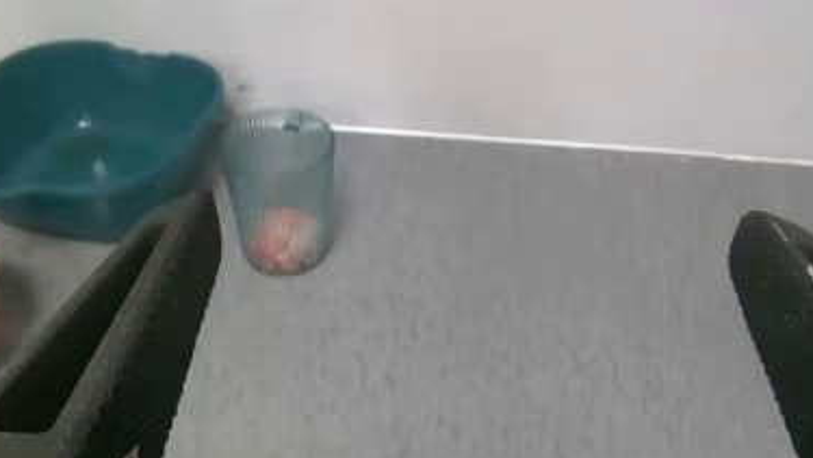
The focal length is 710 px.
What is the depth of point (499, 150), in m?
0.720
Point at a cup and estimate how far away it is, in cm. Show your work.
Position in the image: (278, 187)
Endpoints: (227, 190), (332, 193)
Apparent size = √((332 - 227)² + (193 - 190)²) = 105 px
True size ≈ 7.9 cm
Depth = focal length × true size / apparent size = 710 × 7.9 / 105 = 53.4 cm
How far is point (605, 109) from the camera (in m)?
0.699
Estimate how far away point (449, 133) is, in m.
0.721
